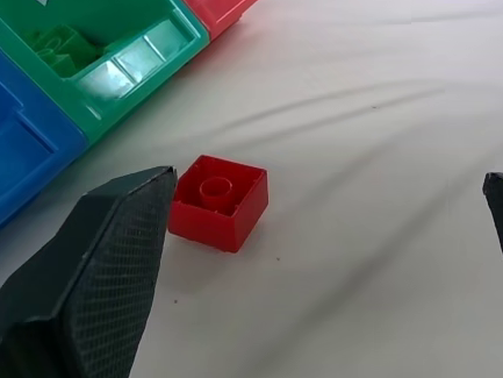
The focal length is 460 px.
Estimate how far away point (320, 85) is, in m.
0.287
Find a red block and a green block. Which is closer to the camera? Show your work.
Red block: pixel (221, 200), depth ≈ 17.7 cm
Green block: pixel (115, 31), depth ≈ 28.5 cm
Compare the depths: 17.7 < 28.5
Closer to the camera: red block
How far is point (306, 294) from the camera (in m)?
0.163
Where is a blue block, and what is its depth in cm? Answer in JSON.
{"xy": [1, 140], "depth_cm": 16.8}
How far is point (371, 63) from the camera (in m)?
0.309
